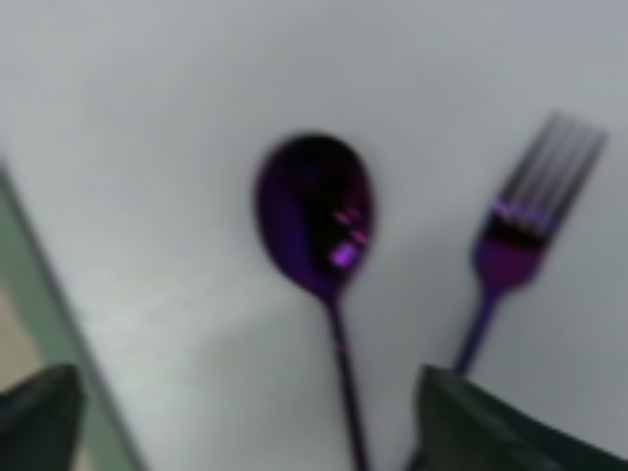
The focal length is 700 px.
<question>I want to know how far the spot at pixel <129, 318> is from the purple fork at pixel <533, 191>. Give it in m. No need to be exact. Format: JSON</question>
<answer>{"result_m": 0.15}</answer>
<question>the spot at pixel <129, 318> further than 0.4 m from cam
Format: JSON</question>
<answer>{"result": false}</answer>
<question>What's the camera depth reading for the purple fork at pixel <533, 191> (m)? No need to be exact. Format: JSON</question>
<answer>{"result_m": 0.25}</answer>
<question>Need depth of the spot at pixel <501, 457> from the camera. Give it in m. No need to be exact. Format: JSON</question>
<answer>{"result_m": 0.10}</answer>
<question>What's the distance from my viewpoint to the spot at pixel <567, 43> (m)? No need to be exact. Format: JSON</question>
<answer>{"result_m": 0.26}</answer>
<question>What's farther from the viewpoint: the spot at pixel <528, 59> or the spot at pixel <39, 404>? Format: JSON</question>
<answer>{"result": "spot at pixel <528, 59>"}</answer>
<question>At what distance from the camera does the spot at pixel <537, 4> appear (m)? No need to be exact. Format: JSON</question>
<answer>{"result_m": 0.26}</answer>
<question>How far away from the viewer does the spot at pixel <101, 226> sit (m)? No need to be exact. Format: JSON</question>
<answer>{"result_m": 0.24}</answer>
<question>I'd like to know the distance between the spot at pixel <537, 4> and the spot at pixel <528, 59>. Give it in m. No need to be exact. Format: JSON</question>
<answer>{"result_m": 0.02}</answer>
